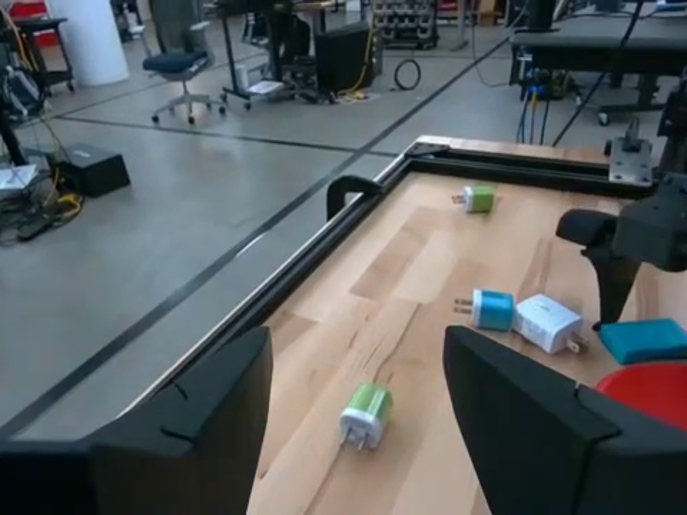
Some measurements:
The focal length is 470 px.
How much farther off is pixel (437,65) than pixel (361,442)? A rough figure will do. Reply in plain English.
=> Pixel (437,65) sits 4.9 m further back.
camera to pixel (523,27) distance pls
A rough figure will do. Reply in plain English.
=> Roughly 1.0 m from the viewpoint.
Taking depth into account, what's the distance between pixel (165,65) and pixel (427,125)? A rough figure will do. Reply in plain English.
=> ~2.1 m
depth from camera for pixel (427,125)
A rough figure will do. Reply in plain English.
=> The camera is 3.6 m from pixel (427,125).
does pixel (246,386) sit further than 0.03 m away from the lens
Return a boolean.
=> true
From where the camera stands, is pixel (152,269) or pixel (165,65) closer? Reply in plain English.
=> That would be pixel (152,269).
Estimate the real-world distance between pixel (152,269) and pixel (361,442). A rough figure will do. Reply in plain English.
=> roughly 2.0 m
